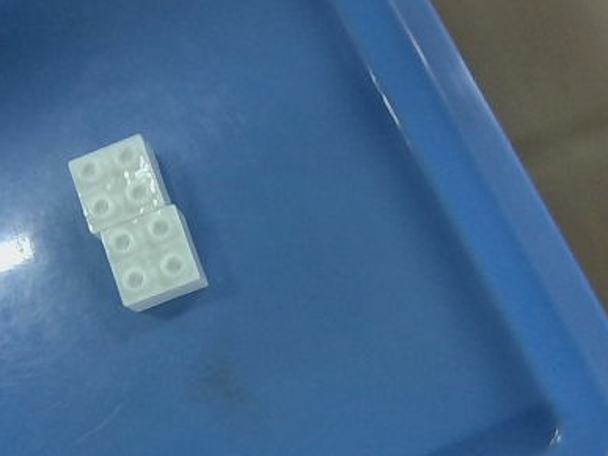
the block at x=148, y=249 grip opening ... 0.036 metres
depth of the block at x=148, y=249 ... 0.303 metres
